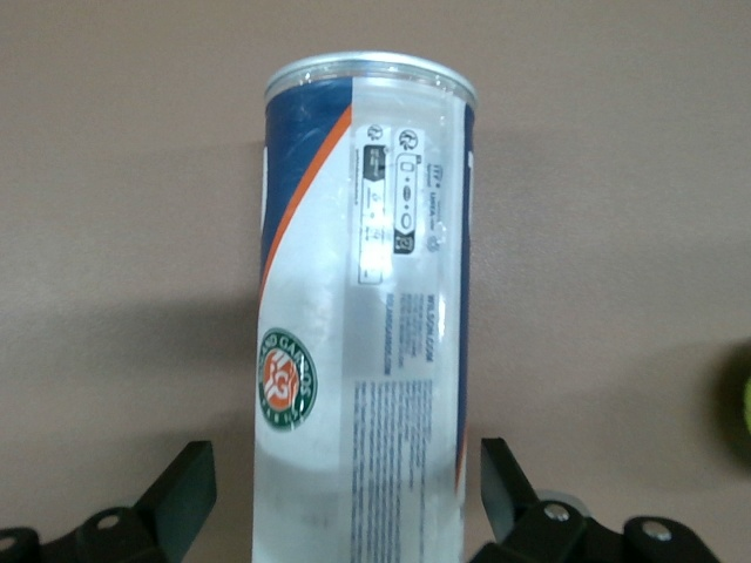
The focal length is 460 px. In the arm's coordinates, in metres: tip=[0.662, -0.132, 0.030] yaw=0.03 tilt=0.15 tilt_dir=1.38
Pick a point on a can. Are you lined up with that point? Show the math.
Can: at (360, 386)
Spot straight below the gripper: (348, 448)
Error right in the image: about 0.005 m
Error up in the image: about 0.029 m
Image right, in the arm's axes = (cos(yaw), sin(yaw)) = (cos(0.03), sin(0.03)) = (1.000, 0.030)
Image up, in the arm's axes = (-sin(yaw), cos(yaw)) = (-0.030, 1.000)
Move = error right * image right + error up * image up = 0.005 * (1.000, 0.030) + 0.029 * (-0.030, 1.000) = (0.004, 0.029) m
Target = tip + move = (0.662, -0.132) + (0.004, 0.029) = (0.666, -0.103) m
Length of the move = sqrt(0.004^2 + 0.029^2) = 0.029 m
Lined up (within 0.02 m)? 0.029 >= 0.02, so no
